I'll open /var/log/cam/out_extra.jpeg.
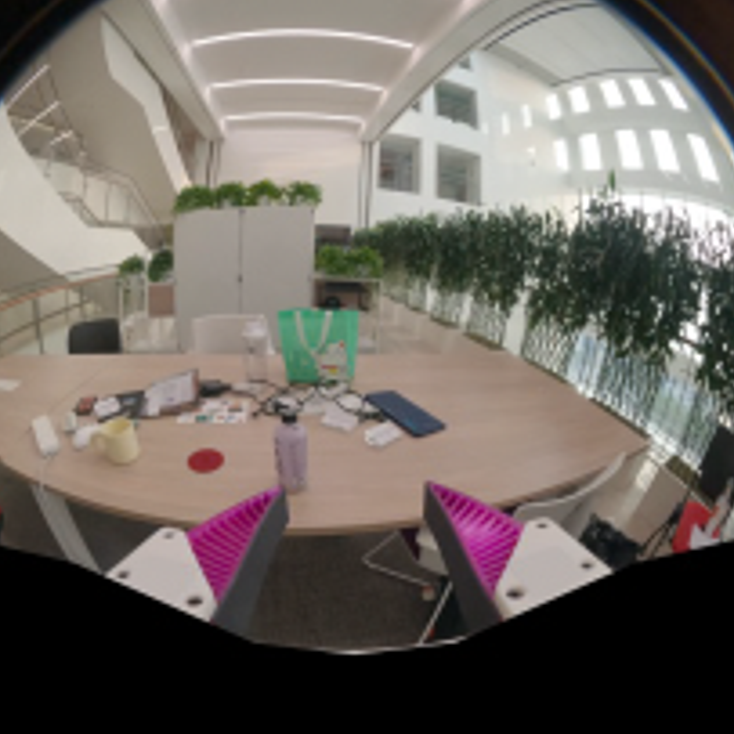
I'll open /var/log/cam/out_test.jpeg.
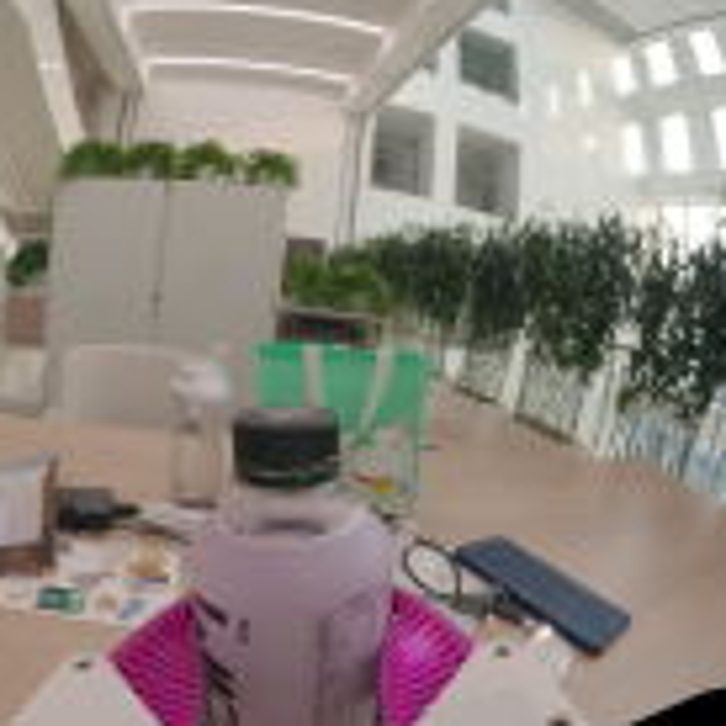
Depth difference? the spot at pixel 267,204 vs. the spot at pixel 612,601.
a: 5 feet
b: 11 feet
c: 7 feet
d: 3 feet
c
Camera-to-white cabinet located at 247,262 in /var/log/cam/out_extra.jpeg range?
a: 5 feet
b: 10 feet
b
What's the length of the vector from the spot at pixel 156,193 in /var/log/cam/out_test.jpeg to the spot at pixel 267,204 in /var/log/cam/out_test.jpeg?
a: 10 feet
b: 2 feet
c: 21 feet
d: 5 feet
b
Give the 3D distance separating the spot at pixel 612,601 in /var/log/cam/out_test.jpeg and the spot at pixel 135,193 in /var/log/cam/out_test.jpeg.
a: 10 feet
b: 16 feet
a
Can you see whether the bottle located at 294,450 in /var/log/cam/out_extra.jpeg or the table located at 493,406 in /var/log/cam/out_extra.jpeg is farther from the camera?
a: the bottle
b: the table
b
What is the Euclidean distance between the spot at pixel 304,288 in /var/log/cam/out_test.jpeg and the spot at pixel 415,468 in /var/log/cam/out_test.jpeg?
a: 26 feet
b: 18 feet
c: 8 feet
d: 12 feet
c
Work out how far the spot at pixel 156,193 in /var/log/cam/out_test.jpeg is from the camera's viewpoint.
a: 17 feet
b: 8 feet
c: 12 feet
b
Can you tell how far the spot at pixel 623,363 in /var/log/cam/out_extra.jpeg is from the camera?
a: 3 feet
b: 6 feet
b
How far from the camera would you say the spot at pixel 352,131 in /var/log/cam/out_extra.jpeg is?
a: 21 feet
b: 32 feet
a
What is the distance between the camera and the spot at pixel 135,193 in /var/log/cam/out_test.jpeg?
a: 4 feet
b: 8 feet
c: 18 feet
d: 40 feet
b
